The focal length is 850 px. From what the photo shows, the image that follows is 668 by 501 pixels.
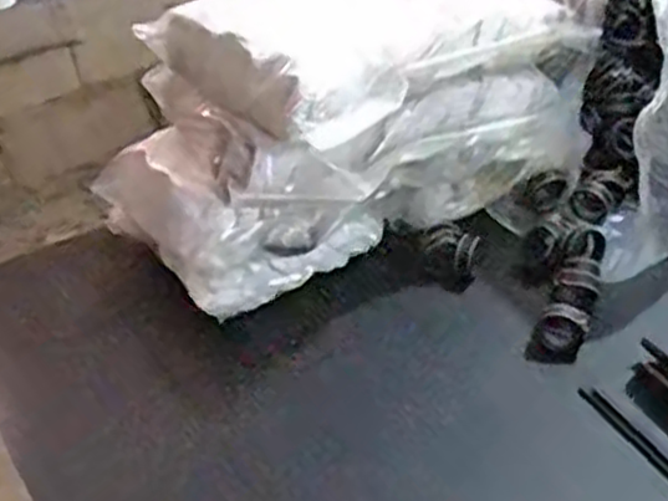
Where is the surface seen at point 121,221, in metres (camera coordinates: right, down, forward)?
(-0.168, -0.023, 0.681)

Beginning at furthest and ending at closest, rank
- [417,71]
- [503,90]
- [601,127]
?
[601,127] → [503,90] → [417,71]

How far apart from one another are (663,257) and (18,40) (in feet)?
6.83

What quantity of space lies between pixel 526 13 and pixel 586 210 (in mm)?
167

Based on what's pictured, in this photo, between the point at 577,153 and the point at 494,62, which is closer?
the point at 494,62

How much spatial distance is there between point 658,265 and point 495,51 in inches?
7.44

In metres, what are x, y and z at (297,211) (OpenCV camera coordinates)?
(-0.024, -0.026, 0.582)

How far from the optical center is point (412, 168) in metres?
0.62

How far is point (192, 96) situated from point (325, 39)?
11.7 cm

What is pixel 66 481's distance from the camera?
2.110 feet

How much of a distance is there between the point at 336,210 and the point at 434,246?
7.8cm

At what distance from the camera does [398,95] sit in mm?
535

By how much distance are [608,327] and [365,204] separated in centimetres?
19.2

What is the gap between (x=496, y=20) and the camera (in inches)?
22.84

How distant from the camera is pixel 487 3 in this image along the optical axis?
59.1 centimetres

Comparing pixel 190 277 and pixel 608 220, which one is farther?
pixel 608 220

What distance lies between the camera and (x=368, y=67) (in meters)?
0.56

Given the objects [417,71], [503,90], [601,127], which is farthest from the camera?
[601,127]

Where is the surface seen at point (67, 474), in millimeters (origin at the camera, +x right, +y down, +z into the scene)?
(-197, 165, 646)

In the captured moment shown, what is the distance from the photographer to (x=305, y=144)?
1.706ft

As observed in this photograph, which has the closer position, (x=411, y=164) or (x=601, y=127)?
(x=411, y=164)

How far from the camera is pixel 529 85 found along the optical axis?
0.62 meters

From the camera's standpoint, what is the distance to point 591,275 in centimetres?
58.8
